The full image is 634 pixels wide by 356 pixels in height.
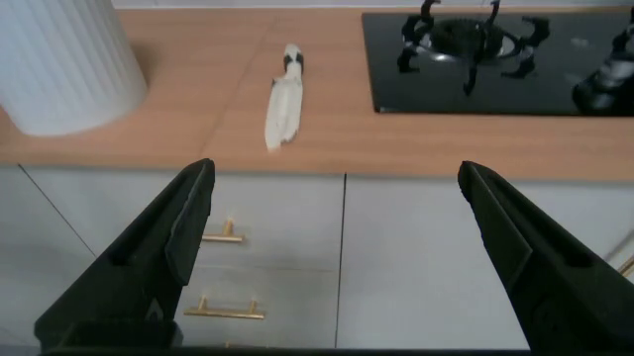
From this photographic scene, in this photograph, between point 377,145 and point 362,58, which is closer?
point 377,145

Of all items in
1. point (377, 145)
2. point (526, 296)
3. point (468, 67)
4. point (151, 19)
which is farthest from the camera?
point (151, 19)

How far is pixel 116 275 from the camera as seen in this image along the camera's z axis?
0.073m

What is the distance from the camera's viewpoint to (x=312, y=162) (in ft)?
1.084

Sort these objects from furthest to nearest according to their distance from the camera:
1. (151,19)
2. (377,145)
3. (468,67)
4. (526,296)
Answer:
(151,19) > (468,67) > (377,145) > (526,296)

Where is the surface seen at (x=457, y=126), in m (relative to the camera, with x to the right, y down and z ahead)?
(0.162, -0.058, 0.369)

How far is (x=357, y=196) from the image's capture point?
0.379m

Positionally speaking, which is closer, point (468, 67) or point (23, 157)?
point (23, 157)

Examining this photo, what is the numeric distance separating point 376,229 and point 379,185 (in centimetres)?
10.5

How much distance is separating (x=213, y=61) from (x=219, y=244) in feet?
0.910

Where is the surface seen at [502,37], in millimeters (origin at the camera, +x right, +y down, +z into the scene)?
(307, -229, 525)

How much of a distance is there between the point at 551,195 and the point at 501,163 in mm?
92

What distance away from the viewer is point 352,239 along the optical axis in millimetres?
465

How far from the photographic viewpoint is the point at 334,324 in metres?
0.758

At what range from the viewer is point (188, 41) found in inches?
21.38

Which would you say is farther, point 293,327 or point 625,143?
point 293,327

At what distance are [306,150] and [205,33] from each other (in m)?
0.372

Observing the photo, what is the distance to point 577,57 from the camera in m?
0.496

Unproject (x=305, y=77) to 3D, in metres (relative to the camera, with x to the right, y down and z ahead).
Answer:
(-0.013, -0.137, 0.448)

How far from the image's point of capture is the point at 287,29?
0.580 metres

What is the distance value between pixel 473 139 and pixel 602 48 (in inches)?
14.93

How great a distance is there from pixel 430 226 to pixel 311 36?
37.0cm

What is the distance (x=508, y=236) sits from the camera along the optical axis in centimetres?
9.6
